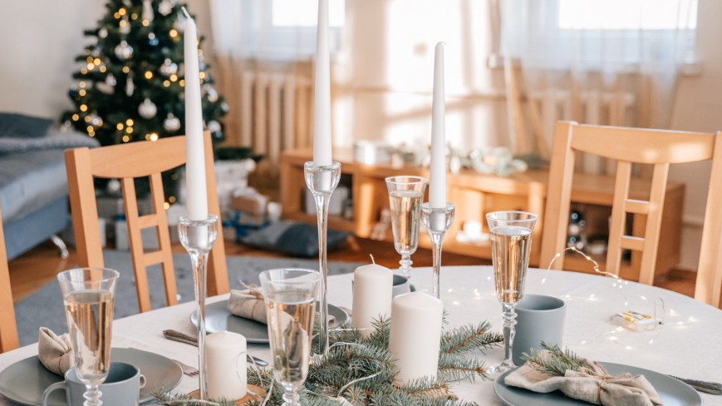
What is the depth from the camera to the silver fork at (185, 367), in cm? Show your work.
Edges: (170, 359), (199, 371)
Physical size parallel to the image plane ≈ 4.4 cm
Apparent size = √((199 − 170)² + (371 − 359)²) = 31 px
Focal length ≈ 930 px
Depth = focal length × physical size ÷ apparent size = 930 × 4.4 ÷ 31 = 132.0 cm
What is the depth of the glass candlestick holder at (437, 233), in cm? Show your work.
Edges: (438, 207), (436, 297)
Physical size parallel to the image plane ≈ 11.9 cm
Apparent size = √((438 − 436)² + (297 − 207)²) = 90 px
Depth = focal length × physical size ÷ apparent size = 930 × 11.9 ÷ 90 = 123.0 cm
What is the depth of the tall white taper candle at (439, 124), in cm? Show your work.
Edges: (438, 43), (437, 208)
Physical size parallel to the image plane ≈ 22.0 cm
Apparent size = √((438 − 437)² + (208 − 43)²) = 165 px
Depth = focal length × physical size ÷ apparent size = 930 × 22.0 ÷ 165 = 124.0 cm
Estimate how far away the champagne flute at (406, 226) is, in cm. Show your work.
Edges: (394, 176), (408, 277)
Physical size parallel to the image plane ≈ 14.5 cm
Apparent size = √((408 − 394)² + (277 − 176)²) = 102 px
Depth = focal length × physical size ÷ apparent size = 930 × 14.5 ÷ 102 = 132.2 cm
